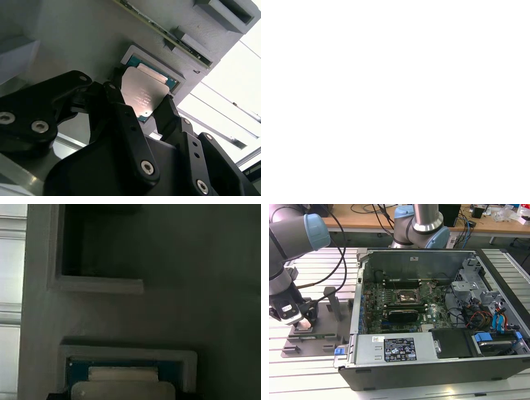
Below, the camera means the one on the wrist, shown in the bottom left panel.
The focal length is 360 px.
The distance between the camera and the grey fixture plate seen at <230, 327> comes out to seventeen centimetres.
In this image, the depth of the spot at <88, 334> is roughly sixteen centimetres.
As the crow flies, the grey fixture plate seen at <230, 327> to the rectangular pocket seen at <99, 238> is seven centimetres.
